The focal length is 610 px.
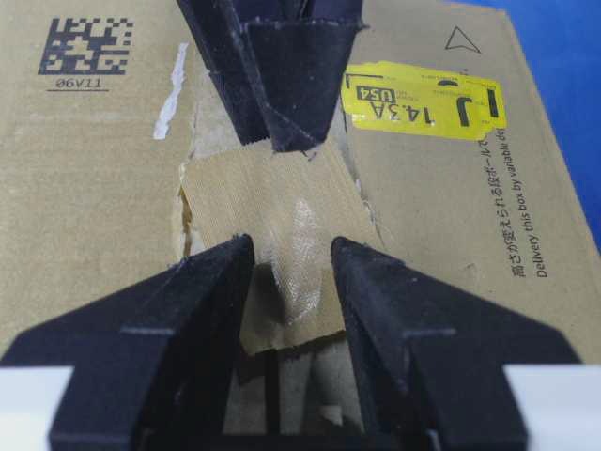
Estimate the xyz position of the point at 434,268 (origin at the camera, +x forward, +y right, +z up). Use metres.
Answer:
(0.181, 0.041, -0.010)

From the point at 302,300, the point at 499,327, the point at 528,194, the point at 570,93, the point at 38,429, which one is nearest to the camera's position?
the point at 38,429

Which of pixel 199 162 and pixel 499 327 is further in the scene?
pixel 199 162

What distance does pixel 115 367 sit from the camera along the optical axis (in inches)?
3.38

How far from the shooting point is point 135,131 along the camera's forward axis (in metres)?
0.197

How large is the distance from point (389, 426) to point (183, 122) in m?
0.128

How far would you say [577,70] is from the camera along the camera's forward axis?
1.294ft

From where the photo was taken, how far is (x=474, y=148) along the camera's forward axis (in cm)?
20.7

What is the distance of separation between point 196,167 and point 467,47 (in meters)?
0.119

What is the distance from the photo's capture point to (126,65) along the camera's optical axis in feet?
0.697

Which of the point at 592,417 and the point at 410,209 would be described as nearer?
the point at 592,417

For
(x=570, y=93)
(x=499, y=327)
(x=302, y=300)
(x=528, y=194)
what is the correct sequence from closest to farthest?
(x=499, y=327) → (x=302, y=300) → (x=528, y=194) → (x=570, y=93)

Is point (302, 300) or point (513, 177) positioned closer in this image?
point (302, 300)

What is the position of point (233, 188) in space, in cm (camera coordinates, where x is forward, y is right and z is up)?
(17.9, -1.9, 1.3)

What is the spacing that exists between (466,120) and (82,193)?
13.0cm

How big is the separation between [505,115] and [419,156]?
40mm

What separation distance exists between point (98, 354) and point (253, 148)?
10.7 cm

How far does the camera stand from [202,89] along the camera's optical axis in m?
0.208

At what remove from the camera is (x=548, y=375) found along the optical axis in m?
0.082

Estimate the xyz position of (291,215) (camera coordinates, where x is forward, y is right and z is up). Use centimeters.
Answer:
(17.6, -0.2, 0.5)

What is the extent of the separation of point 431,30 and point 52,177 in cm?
14.8

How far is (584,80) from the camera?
1.281 feet

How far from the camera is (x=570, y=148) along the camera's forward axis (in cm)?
35.9
